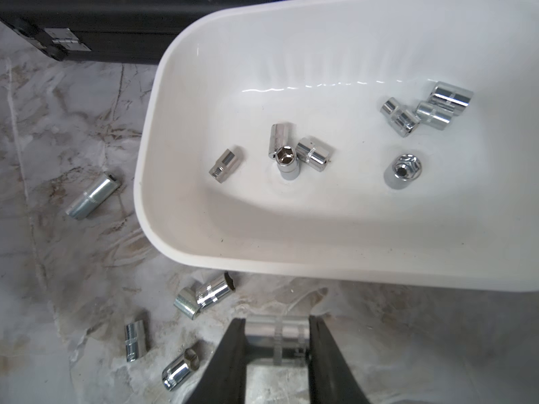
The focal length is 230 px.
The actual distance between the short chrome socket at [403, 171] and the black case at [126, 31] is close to 0.264 metres.
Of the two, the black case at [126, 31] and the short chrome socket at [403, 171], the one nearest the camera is the short chrome socket.
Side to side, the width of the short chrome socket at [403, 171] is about 0.018 metres.
